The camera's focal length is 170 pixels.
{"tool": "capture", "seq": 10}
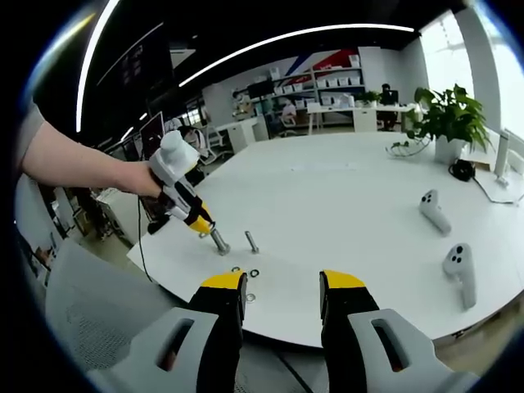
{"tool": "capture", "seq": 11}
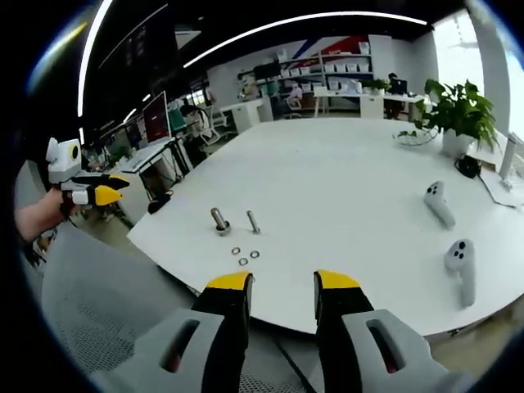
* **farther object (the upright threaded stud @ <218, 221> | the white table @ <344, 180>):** The white table.
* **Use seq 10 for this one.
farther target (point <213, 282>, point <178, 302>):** Point <178, 302>.
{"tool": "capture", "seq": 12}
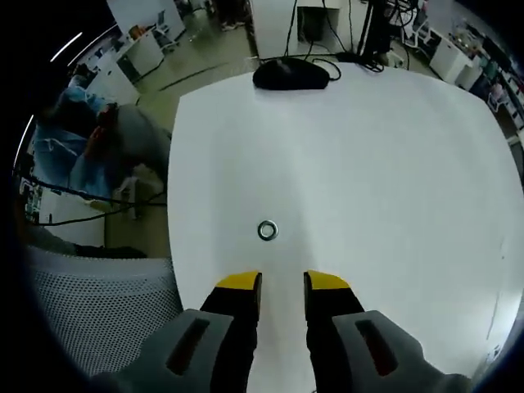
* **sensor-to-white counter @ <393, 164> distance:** 17 cm.
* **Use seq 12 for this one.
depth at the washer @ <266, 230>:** 17 cm.
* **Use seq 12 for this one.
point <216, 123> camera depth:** 21 cm.
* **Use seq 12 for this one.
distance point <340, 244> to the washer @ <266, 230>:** 7 cm.
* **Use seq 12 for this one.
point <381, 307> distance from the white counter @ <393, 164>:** 17 cm.
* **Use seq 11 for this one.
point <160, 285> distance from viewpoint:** 29 cm.
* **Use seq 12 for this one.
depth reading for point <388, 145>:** 18 cm.
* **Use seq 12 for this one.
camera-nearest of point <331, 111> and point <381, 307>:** Point <381, 307>.
